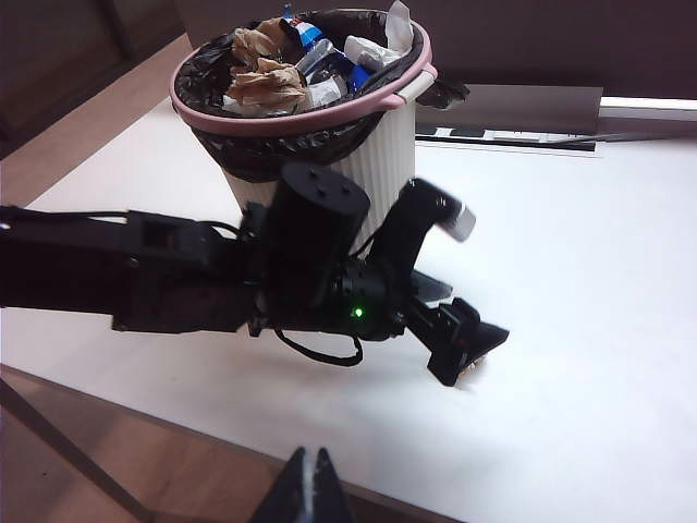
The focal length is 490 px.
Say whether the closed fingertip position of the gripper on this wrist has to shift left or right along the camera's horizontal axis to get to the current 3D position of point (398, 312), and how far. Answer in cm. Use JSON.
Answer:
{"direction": "right", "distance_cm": 4.1}

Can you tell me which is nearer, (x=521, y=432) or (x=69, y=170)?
(x=521, y=432)

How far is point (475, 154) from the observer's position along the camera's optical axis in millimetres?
775

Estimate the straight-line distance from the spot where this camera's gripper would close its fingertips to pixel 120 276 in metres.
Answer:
0.222

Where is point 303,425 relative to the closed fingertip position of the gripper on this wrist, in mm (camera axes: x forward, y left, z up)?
(384, 41, -123)

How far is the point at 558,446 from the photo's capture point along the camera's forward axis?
0.431m

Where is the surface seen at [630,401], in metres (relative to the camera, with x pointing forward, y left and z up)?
(0.450, -0.249, -0.128)

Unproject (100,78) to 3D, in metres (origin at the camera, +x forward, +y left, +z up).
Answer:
(3.268, 1.668, 1.187)

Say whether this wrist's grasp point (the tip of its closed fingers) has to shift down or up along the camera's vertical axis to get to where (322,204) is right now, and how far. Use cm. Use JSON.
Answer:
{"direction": "up", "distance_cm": 6.9}

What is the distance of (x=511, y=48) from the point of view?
31.30 inches

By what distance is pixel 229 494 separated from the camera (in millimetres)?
1219

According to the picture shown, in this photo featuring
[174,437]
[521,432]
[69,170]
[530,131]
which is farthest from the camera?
[69,170]

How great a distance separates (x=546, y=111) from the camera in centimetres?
80.0

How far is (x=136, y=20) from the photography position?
3.414 m

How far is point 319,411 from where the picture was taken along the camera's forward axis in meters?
0.489

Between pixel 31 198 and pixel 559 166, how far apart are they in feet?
8.341

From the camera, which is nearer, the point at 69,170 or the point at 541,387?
the point at 541,387

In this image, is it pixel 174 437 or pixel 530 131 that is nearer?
pixel 530 131

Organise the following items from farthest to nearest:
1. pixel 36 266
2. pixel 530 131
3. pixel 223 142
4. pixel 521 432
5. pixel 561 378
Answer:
pixel 530 131 > pixel 561 378 > pixel 521 432 > pixel 223 142 > pixel 36 266

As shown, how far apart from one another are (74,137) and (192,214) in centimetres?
255.7

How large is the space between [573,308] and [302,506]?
50.9cm

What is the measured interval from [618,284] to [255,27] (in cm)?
49.0

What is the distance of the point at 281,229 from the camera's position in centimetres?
29.1

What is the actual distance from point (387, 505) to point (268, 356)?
0.658 ft

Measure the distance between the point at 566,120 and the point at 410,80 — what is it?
18.99 inches

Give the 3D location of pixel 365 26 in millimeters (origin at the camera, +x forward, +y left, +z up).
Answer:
(527, -11, 247)

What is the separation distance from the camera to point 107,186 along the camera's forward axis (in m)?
0.870
